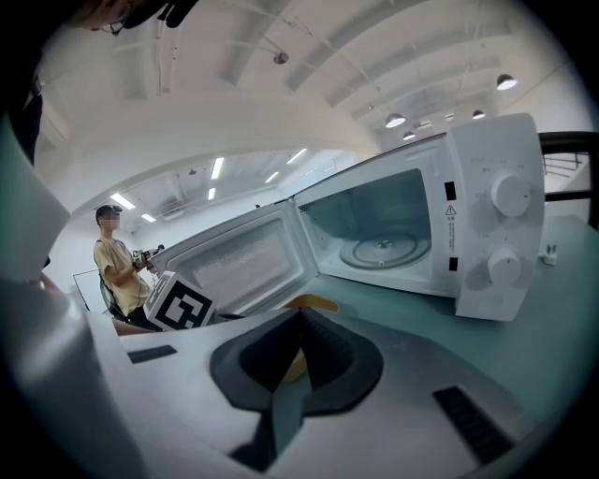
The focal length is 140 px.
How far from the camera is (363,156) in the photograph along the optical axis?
14.325 ft

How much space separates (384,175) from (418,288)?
0.661ft

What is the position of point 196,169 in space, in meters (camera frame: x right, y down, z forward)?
(-2.864, -1.847, 3.079)

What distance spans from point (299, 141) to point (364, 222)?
2.924m

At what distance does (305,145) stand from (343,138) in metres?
1.647

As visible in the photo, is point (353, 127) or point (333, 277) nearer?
point (333, 277)

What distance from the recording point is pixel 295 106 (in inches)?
100.40

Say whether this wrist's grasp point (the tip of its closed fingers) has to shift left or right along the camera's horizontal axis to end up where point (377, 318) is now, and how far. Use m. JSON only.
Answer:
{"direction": "right", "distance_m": 0.143}

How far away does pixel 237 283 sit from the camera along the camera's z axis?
1.012 ft

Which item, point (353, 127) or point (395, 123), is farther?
point (353, 127)

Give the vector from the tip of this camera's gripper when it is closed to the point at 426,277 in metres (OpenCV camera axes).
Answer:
(0.222, 0.015, 0.086)

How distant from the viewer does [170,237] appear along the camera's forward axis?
3914mm

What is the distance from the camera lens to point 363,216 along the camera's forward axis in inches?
19.84

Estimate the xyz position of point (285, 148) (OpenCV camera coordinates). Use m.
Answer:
(-0.311, -1.746, 2.469)

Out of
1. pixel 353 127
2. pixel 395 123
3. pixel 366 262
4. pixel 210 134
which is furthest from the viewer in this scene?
pixel 353 127

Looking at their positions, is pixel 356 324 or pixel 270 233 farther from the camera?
pixel 270 233

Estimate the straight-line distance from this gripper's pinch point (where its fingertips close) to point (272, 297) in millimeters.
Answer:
263

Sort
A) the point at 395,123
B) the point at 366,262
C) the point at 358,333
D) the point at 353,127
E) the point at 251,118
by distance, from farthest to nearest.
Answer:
the point at 353,127, the point at 395,123, the point at 251,118, the point at 366,262, the point at 358,333

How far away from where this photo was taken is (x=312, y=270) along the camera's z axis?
1.312 ft

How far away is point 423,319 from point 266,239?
1.177 ft

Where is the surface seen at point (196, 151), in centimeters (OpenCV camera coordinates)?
(-146.0, -120.0, 149.5)

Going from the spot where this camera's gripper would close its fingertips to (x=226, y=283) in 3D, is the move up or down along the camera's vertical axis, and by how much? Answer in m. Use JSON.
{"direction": "down", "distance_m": 0.054}

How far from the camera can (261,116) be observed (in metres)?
2.090

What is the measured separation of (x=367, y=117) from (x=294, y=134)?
3.428 meters

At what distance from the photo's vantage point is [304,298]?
0.938 feet

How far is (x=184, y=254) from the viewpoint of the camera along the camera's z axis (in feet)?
0.786

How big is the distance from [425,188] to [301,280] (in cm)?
34.1
